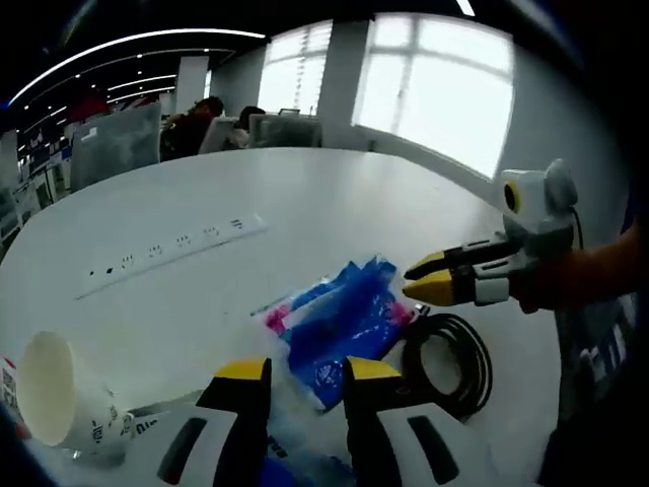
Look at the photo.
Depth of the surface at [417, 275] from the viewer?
8in.
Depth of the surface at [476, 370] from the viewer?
6in.
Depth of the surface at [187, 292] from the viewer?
8in.
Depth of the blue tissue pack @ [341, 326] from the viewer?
6in.
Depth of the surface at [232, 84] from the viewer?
148in.
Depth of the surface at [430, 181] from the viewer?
32in.
